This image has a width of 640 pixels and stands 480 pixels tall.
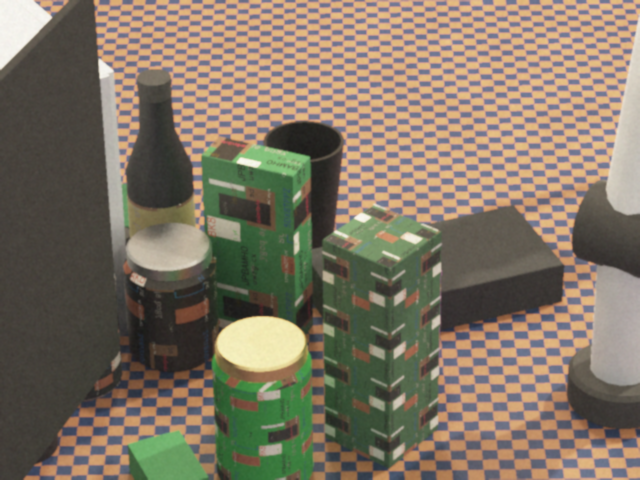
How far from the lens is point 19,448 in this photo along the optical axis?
5.857ft

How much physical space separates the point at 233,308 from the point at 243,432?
9.62 inches

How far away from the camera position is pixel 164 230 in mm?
2038

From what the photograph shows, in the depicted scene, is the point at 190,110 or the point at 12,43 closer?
the point at 12,43

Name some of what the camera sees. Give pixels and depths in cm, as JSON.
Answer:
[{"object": "box", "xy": [259, 231], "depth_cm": 203.0}]

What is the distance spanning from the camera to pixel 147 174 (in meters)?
2.048

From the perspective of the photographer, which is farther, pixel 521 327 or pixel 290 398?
pixel 521 327

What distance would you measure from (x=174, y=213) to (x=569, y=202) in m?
0.427

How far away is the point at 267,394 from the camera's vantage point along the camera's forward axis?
1.839m

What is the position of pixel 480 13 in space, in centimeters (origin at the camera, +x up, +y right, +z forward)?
(25.3, 17.9, 260.9)

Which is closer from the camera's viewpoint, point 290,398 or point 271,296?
point 290,398

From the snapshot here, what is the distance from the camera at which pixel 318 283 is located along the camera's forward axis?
2.106 meters

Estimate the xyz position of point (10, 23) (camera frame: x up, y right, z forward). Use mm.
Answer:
(189, -270, 2036)

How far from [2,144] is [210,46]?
91.0cm

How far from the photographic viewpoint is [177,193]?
2.060m

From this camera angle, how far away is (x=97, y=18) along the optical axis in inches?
102.77

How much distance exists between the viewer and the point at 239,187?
6.607ft

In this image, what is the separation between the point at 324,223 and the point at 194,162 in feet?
0.721
